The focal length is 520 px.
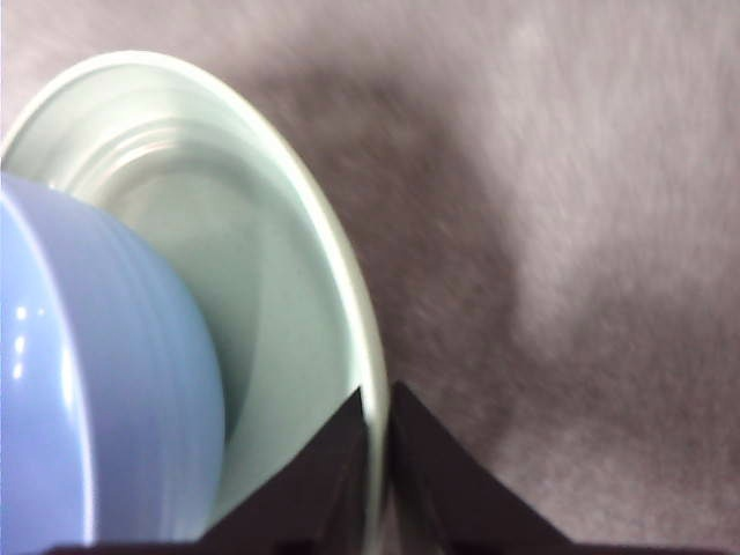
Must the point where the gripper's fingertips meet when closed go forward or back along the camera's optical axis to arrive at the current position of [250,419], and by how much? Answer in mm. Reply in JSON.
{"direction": "forward", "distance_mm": 19}

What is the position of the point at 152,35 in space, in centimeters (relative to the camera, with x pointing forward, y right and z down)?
(24.4, -10.6, -11.2)

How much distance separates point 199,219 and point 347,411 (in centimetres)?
8.0

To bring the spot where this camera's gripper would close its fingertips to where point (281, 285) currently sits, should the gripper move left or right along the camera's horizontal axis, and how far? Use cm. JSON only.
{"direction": "left", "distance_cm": 2.7}

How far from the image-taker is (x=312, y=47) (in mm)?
191

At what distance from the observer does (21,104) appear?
29.8 centimetres

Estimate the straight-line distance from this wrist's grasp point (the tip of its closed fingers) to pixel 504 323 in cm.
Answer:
3.9

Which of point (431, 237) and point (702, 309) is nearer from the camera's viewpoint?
point (702, 309)

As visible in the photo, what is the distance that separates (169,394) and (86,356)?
0.020 m

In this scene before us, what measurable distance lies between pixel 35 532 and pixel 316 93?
166 mm

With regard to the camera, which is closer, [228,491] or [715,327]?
[715,327]

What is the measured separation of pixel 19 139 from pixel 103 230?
8.8 centimetres

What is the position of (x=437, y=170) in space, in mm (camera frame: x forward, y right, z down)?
(155, 17, -31)

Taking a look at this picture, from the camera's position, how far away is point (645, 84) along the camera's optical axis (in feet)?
0.431

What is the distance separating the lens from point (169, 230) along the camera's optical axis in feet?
0.525

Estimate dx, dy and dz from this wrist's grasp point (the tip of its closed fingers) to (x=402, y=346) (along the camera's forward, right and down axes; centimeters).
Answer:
(2.8, 0.6, -0.9)

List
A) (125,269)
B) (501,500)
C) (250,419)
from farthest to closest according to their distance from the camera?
(250,419)
(125,269)
(501,500)

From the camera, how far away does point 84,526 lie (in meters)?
0.089

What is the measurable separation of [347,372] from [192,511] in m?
0.045

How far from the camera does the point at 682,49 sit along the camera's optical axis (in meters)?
0.128

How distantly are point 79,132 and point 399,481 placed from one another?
0.146 meters

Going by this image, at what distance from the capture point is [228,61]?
0.700ft

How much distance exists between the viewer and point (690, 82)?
126mm

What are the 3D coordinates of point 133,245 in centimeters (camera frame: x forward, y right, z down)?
(11.9, -5.6, -0.7)

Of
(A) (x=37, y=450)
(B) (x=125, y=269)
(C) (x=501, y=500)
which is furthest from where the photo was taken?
(A) (x=37, y=450)

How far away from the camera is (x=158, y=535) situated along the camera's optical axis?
4.08 inches

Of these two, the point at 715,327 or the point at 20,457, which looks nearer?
the point at 715,327
